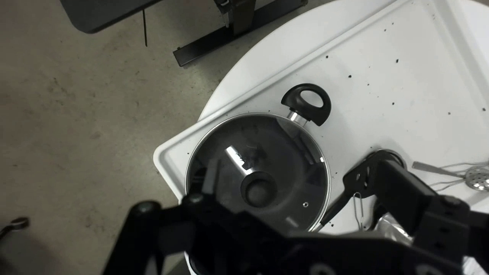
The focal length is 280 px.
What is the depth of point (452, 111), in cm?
57.7
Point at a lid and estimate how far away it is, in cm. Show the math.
Position in the image: (258, 154)
Edge pixels: (201, 141), (327, 193)
Apparent size = sqrt((327 - 201)^2 + (193 - 141)^2) = 136 px
True size: about 24.2 cm
Distance = focal length * true size / apparent size = 280 * 24.2 / 136 = 49.8 cm
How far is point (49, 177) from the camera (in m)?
1.420
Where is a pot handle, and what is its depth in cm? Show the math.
Position in the image: (316, 114)
Edge pixels: (289, 89), (329, 113)
Apparent size = sqrt((329 - 289)^2 + (113 - 89)^2) = 47 px
True size: about 8.0 cm
Distance = focal length * true size / apparent size = 280 * 8.0 / 47 = 47.7 cm
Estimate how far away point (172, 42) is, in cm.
135.4
